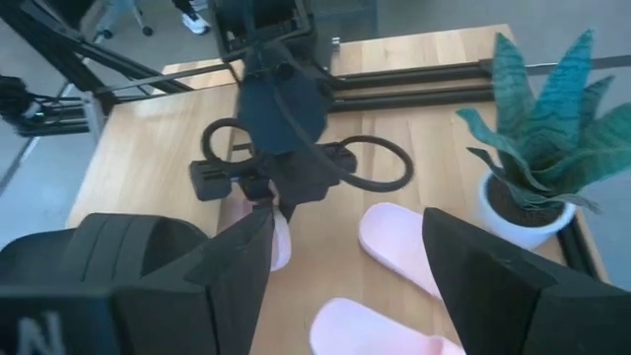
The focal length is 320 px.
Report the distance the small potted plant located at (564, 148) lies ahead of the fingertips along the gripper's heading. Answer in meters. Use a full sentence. The gripper's remaining advance to be level with the small potted plant located at (564, 148) is 0.184 meters.
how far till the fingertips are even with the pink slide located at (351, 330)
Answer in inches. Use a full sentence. The remaining forward travel before the fingers are even with the pink slide located at (351, 330) is 7.3 inches.
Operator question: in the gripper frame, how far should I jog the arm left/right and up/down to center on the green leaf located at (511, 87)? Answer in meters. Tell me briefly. Go 0.185 meters right and 0.028 meters up.
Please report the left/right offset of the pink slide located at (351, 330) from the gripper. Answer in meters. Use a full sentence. Measured left/right from the fingertips, the pink slide located at (351, 330) sits 0.032 meters right.
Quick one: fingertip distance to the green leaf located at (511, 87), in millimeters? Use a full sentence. The gap between the jaw tips and the green leaf located at (511, 87) is about 296 millimeters.
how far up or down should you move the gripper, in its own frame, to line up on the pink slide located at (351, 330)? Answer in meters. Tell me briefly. Move the gripper 0.241 meters down.
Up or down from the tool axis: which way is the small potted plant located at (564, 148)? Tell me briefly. You'd move down.
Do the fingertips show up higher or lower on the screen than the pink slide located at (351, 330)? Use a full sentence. The fingertips are higher in the shot.
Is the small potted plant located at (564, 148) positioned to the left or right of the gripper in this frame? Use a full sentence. Relative to the gripper, the small potted plant located at (564, 148) is on the right.
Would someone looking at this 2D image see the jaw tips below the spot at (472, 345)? No.
